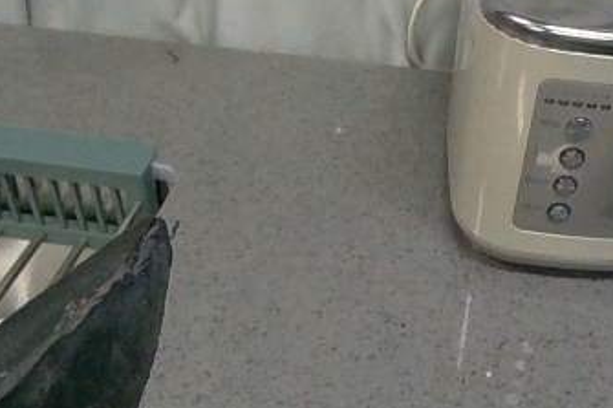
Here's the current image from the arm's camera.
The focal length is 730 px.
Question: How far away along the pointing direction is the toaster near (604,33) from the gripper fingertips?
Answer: The toaster near (604,33) is 26.4 centimetres ahead.

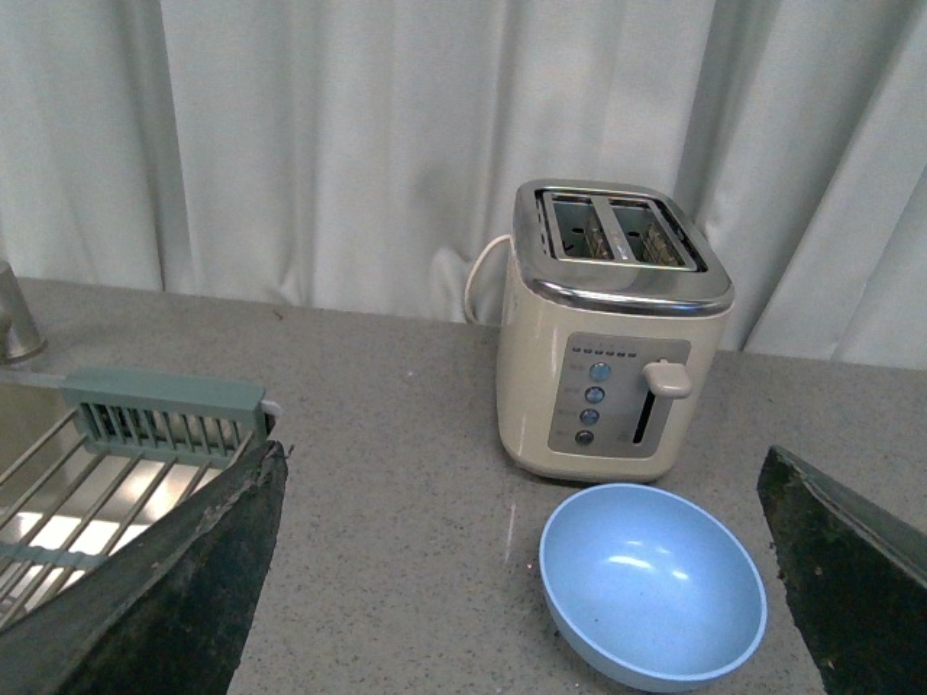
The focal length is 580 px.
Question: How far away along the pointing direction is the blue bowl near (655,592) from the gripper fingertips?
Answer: The blue bowl near (655,592) is 18.2 centimetres ahead.

